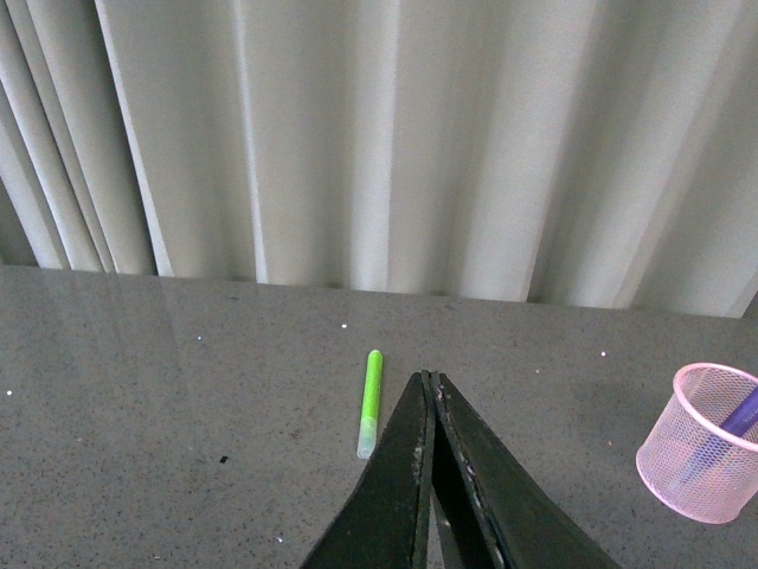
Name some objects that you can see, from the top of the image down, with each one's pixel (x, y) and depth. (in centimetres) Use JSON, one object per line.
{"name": "white curtain", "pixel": [598, 153], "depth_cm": 56.0}
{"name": "green marker", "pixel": [368, 421], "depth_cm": 43.3}
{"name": "pink mesh cup", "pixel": [700, 456], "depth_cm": 35.7}

